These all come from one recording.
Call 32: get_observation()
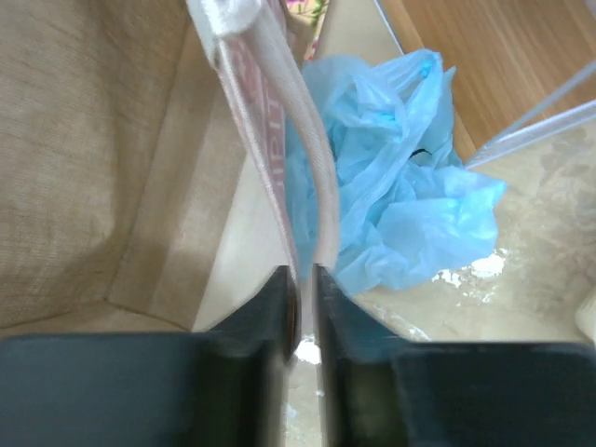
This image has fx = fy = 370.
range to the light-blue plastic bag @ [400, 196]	34.4 centimetres
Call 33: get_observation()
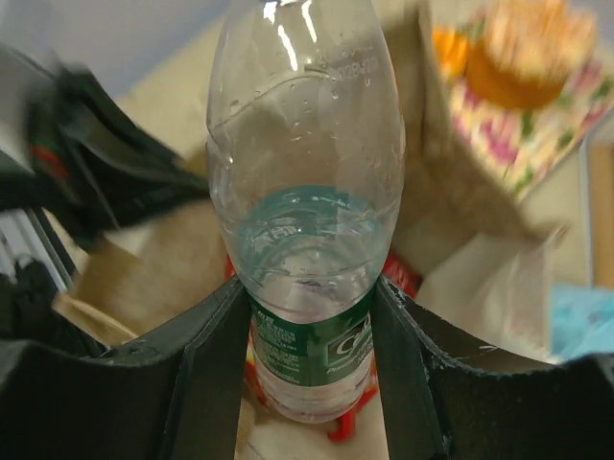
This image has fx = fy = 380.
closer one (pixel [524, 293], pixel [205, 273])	Pixel [524, 293]
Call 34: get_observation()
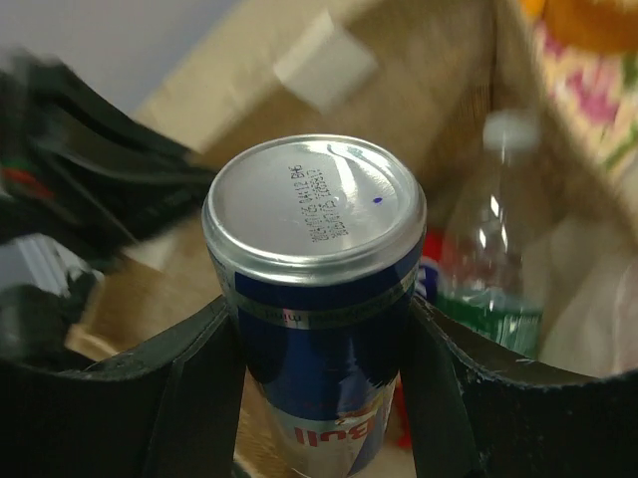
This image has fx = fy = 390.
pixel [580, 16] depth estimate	35.9 centimetres
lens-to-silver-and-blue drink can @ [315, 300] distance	7.6 centimetres
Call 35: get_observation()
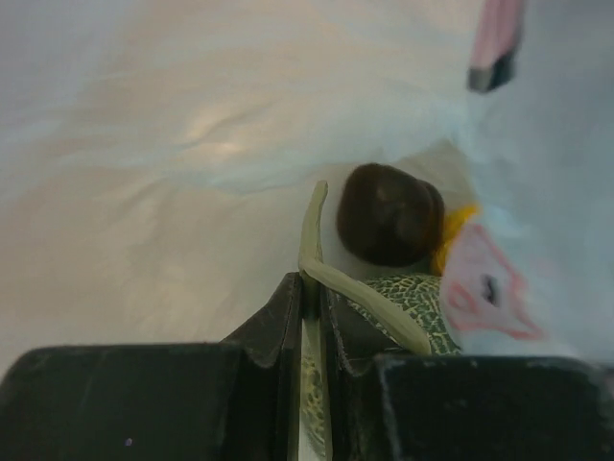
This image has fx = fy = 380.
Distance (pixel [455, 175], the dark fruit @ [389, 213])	7.8 centimetres
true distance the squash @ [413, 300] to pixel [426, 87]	15.7 centimetres
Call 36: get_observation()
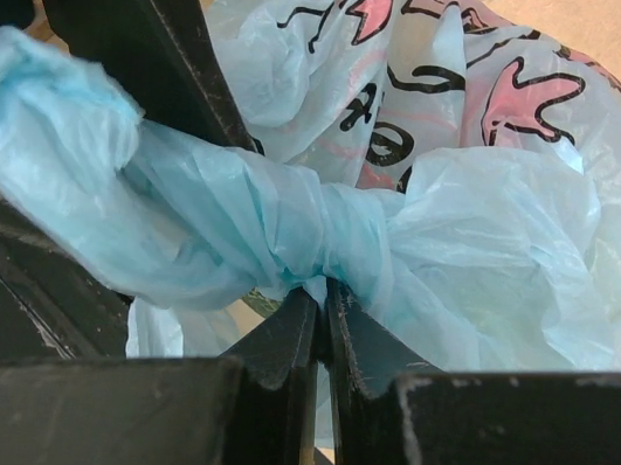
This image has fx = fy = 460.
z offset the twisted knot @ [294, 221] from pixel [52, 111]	3.4 centimetres
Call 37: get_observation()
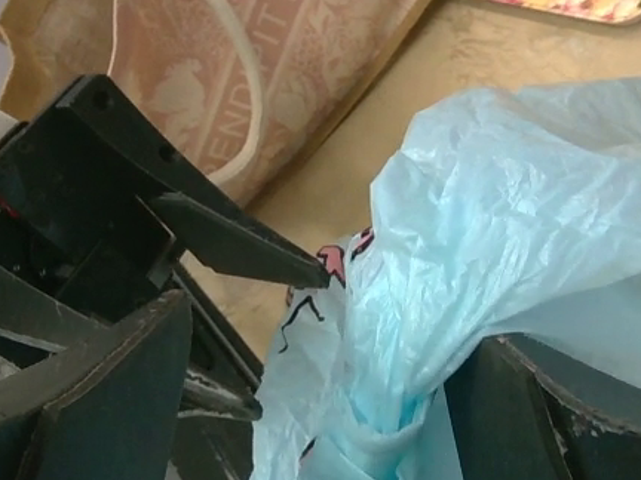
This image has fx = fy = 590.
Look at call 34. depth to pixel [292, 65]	18.2 centimetres
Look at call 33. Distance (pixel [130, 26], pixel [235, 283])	60.5 centimetres
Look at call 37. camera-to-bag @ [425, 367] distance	11.6 centimetres
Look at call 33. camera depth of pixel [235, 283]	13.0 centimetres
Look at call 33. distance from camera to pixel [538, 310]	20.4 centimetres
